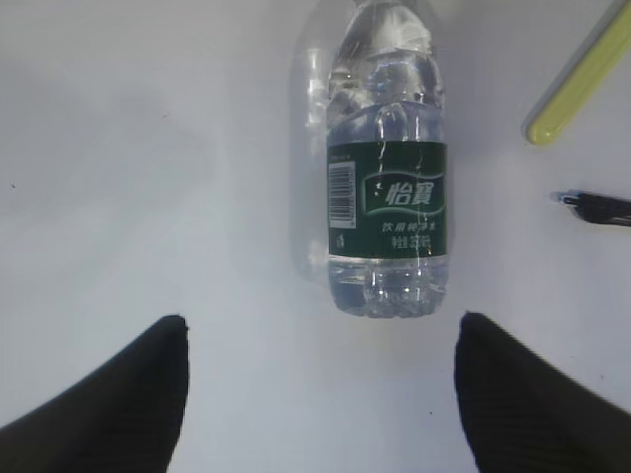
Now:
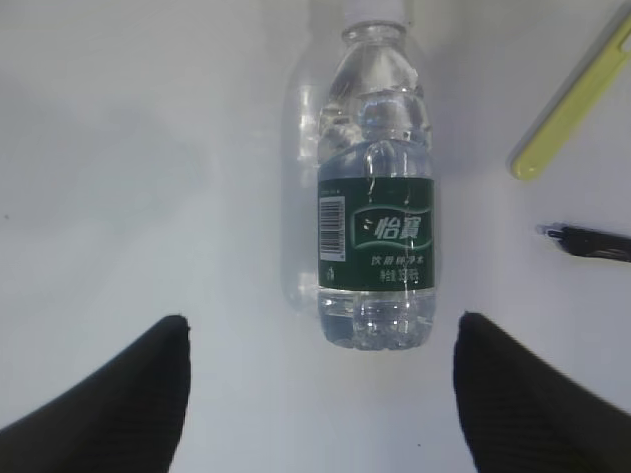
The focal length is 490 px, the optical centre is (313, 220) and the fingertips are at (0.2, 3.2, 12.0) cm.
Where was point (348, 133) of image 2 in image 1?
[358, 97]
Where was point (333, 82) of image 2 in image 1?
[341, 44]
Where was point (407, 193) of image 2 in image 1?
[419, 158]
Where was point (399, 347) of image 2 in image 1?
[411, 315]
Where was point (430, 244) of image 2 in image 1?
[443, 211]
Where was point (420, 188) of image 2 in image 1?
[433, 152]
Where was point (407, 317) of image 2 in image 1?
[419, 285]
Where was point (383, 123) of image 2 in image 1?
[394, 85]
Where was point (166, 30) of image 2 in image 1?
out of view
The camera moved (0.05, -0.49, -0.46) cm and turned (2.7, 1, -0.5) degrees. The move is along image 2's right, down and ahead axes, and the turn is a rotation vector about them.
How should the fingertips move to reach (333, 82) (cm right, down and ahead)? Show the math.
Match in image 1: (341, 44)
Lens distortion: small
With the camera's turn undone = (341, 44) rotated by (-2.7, -1, 0.5) degrees = (333, 70)
Shift in y = 70 − 82 = -12 px
Pixels from centre = 70 − 220 = -150 px
Depth = (focal length × move down − pixels from centre × move ahead) / shift = (490 × (-0.49) − (-150) × (-0.46)) / (-12) = (-240.1 − 69) / (-12) = -309.1 / (-12) = 25.8 cm
Right of the camera = (x − centre x) × depth / focal length = (333 − 313) × 25.8 / 490 = 1.1 cm
Down from the camera = (y − centre y) × depth / focal length = (82 − 220) × 25.8 / 490 = -7.3 cm
From the fingertips = (right, down, depth) − fingertips = (1.1, -7.3, 25.8) − (0.2, 3.2, 12.0) = (0.9, -10.5, 13.8) cm
Is that point where the fingertips would close? no
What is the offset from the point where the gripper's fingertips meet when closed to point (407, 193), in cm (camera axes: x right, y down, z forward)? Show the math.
Match in image 1: (419, 158)
Lens distortion: small
With the camera's turn undone = (419, 158) rotated by (-2.7, -1, 0.5) degrees = (410, 182)
Shift in y = 182 − 193 = -11 px
Pixels from centre = 182 − 220 = -38 px
Depth = (focal length × move down − pixels from centre × move ahead) / shift = (490 × (-0.49) − (-38) × (-0.46)) / (-11) = (-240.1 − 17.48) / (-11) = -257.58 / (-11) = 23.4 cm
Right of the camera = (x − centre x) × depth / focal length = (407 − 313) × 23.4 / 490 = 4.5 cm
Down from the camera = (y − centre y) × depth / focal length = (193 − 220) × 23.4 / 490 = -1.3 cm
From the fingertips = (right, down, depth) − fingertips = (4.5, -1.3, 23.4) − (0.2, 3.2, 12.0) = (4.3, -4.5, 11.4) cm
Is that point where the fingertips would close? no
